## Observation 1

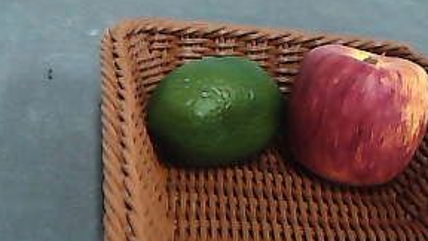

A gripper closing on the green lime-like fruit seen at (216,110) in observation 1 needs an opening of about 7.0 centimetres.
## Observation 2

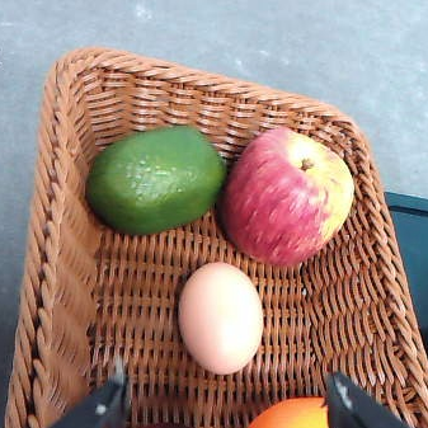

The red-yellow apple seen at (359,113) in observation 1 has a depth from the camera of 33.0 centimetres.
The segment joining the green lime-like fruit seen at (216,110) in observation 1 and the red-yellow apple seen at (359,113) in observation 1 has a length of 6.9 centimetres.
